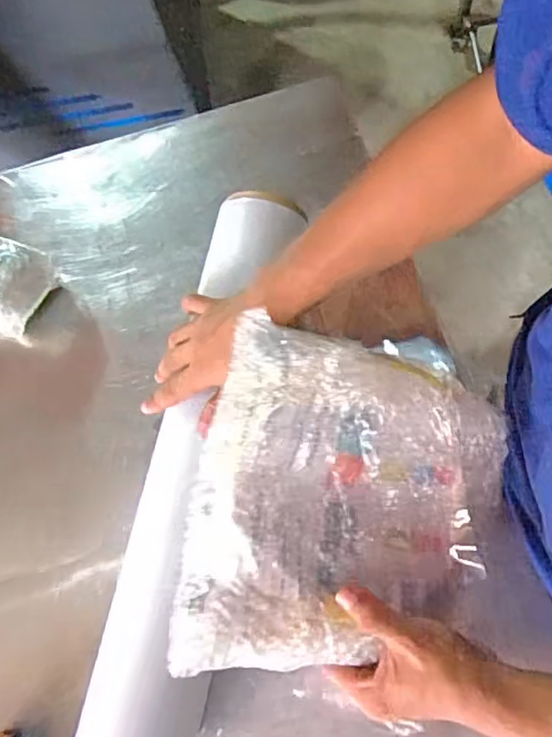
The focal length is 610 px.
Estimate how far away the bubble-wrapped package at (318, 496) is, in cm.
45.9
